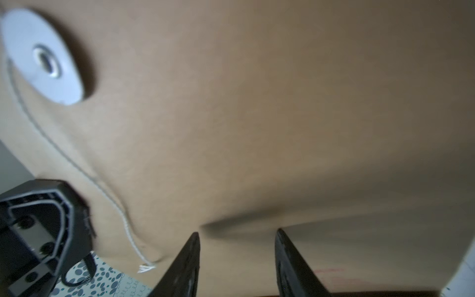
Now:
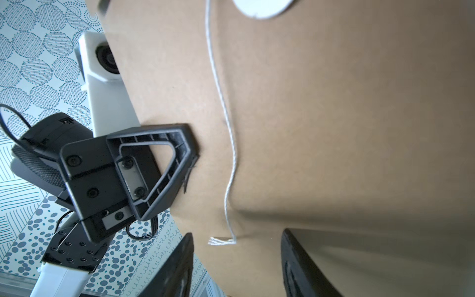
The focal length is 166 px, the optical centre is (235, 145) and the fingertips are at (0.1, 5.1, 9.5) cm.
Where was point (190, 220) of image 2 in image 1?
[116, 257]
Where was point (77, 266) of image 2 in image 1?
out of view
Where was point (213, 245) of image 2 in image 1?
[142, 272]
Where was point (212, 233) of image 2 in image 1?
[138, 261]
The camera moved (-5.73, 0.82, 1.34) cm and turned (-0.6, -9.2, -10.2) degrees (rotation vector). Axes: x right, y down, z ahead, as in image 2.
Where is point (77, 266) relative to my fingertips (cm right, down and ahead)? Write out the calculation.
Match in image 1: out of view, so can't triangulate
Depth ≈ 19.1 cm
Right of the camera ≈ -18.2 cm
Down from the camera ≈ 13.0 cm
Offset = (right, down, depth) - fingertips = (-18.2, 13.0, 19.1) - (0.1, 5.1, 9.5) = (-18.3, 7.9, 9.6) cm
Between the fingers? no
